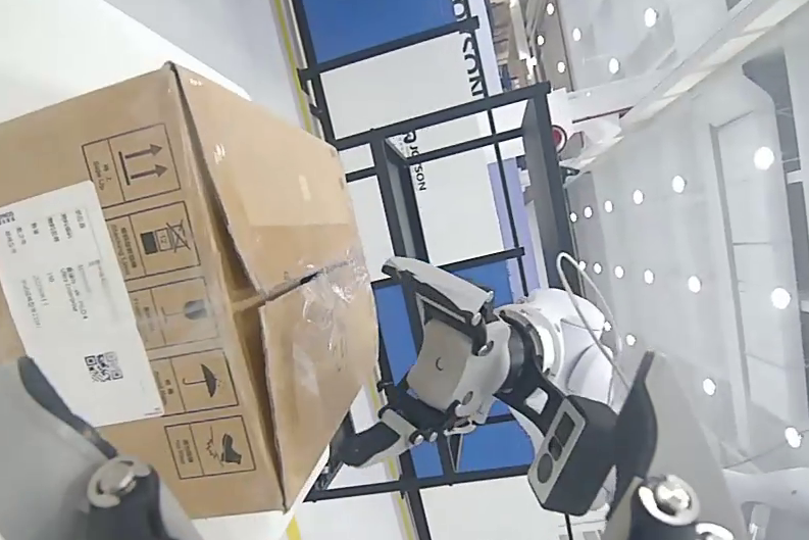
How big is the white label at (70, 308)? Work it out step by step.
True size ≈ 12.4 cm
Edge pixels: (35, 197), (107, 424)
Size in the image = √((107 − 35)² + (424 − 197)²) = 238 px
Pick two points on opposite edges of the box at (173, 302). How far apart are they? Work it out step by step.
True size ≈ 22.6 cm
Edge pixels: (109, 87), (236, 514)
Size in the image = √((236 − 109)² + (514 − 87)²) = 445 px
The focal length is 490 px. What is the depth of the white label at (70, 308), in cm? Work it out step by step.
Distance from the camera = focal length × true size / size in the image = 490 × 12.4 / 238 = 25.5 cm
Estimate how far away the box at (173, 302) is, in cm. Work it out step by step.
Distance from the camera = focal length × true size / size in the image = 490 × 22.6 / 445 = 24.9 cm
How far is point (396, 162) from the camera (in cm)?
113.0
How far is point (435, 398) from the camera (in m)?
0.32
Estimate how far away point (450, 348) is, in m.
0.32
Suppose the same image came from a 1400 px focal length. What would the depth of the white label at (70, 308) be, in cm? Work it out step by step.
Distance from the camera = focal length × true size / size in the image = 1400 × 12.4 / 238 = 72.9 cm
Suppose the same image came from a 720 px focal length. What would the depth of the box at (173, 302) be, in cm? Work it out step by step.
Distance from the camera = focal length × true size / size in the image = 720 × 22.6 / 445 = 36.6 cm
